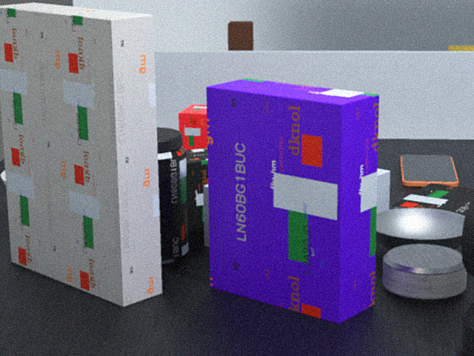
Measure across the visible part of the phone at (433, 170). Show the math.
Physical size ≈ 7.6 cm
Endpoints: (401, 170), (455, 170)
Size in pixels = 455 - 401 = 54 px
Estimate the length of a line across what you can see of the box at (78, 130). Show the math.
Physical size ≈ 29.0 cm
Endpoints: (75, 6), (84, 290)
Size in pixels = sqrt((84 - 75)^2 + (290 - 6)^2) = 284 px
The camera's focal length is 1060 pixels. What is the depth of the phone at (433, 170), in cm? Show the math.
Depth = focal length * physical size / size in pixels = 1060 * 7.6 / 54 = 149.2 cm
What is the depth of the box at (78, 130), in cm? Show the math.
Depth = focal length * physical size / size in pixels = 1060 * 29.0 / 284 = 108.2 cm
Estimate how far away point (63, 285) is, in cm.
111.3
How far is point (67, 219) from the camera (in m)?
1.092
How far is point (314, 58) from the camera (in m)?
1.818
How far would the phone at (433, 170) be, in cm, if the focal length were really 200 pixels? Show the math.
Depth = focal length * physical size / size in pixels = 200 * 7.6 / 54 = 28.1 cm
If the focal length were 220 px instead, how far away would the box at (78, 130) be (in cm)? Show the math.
Depth = focal length * physical size / size in pixels = 220 * 29.0 / 284 = 22.5 cm
